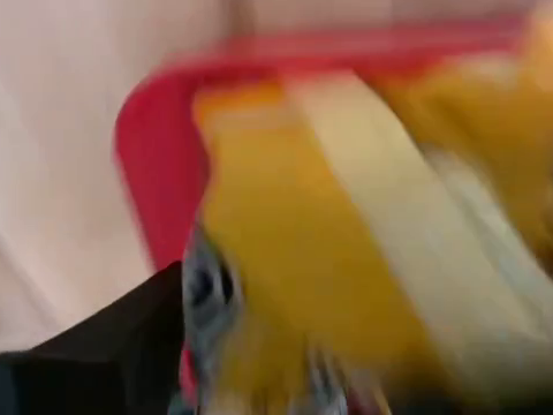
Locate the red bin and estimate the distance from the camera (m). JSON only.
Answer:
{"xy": [146, 127], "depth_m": 0.129}

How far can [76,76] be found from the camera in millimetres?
128

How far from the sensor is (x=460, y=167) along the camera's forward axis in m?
0.065

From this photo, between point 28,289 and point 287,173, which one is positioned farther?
point 28,289

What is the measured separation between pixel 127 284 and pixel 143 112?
99 millimetres

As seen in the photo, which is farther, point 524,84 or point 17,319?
point 17,319

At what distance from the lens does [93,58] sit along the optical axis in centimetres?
12.5

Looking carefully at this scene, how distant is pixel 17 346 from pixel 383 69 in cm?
25.0

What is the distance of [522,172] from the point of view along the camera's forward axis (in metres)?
0.066

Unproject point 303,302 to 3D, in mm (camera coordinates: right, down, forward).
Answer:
(4, 14, 56)

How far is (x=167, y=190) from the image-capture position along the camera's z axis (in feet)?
0.454

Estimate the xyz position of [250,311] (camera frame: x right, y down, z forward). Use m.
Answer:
(-0.004, 0.016, 0.058)

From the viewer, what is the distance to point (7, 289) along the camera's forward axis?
0.602ft

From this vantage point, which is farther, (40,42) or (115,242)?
(115,242)

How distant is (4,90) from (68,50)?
0.031 m

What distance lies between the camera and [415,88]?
2.86 inches

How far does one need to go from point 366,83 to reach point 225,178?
0.034 metres

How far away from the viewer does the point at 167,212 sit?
14.1cm
